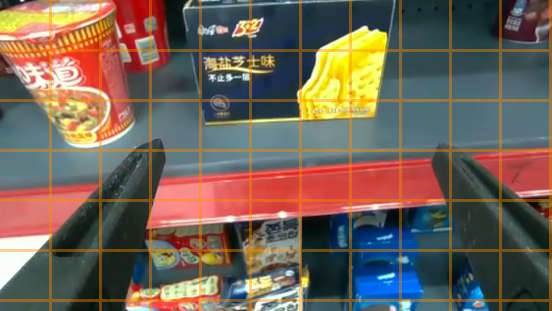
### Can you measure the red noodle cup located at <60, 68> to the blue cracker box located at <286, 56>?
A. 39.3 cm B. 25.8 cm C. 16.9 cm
C.

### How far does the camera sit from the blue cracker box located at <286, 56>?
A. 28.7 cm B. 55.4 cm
A.

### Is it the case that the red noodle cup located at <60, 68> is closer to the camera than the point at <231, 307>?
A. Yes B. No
A.

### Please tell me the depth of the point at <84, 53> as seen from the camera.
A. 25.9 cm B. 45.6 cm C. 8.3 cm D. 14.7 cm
A.

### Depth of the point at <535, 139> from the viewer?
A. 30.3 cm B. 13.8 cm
A.

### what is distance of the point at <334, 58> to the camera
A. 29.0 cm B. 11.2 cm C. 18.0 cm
A.

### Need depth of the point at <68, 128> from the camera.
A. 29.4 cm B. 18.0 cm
A.

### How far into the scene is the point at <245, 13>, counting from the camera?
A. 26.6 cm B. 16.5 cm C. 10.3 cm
A.

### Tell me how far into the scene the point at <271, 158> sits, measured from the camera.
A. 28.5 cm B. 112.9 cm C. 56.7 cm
A.

